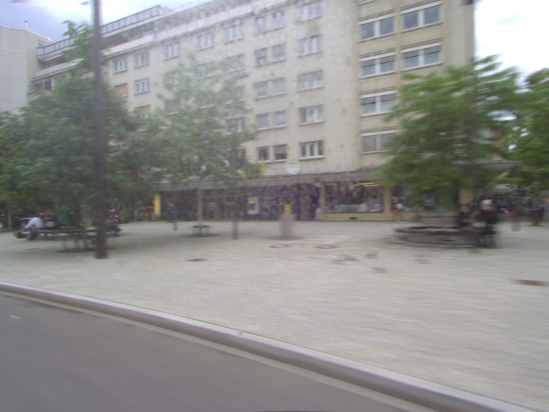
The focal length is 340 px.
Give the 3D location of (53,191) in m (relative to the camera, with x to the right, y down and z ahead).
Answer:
(-7.02, -0.44, 11.06)

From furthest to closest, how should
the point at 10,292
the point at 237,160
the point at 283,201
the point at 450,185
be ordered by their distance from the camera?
the point at 283,201 → the point at 237,160 → the point at 450,185 → the point at 10,292

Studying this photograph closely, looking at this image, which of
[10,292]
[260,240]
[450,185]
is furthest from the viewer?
[260,240]

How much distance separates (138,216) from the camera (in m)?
37.6

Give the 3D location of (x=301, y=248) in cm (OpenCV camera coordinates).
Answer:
(98, 145, 1196)

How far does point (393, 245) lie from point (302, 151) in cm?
1946

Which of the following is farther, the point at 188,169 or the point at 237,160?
the point at 237,160

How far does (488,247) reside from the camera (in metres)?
10.6

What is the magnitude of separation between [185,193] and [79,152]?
27.9 metres

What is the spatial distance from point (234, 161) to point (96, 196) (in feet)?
19.6

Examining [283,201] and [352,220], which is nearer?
[352,220]

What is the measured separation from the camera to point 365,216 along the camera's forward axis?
84.9ft

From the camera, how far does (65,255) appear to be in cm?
1143

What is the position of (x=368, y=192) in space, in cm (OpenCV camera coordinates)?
(937, -128, 3332)

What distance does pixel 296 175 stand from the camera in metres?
28.2

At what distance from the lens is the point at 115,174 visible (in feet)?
39.7

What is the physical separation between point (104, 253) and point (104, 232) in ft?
2.09

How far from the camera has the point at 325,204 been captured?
27.5 m

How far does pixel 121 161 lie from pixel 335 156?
17.1m

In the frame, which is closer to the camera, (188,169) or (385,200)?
(188,169)

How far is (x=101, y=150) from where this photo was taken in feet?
35.3

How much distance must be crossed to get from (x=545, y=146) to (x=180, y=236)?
2364 centimetres

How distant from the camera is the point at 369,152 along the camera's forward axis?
25665mm
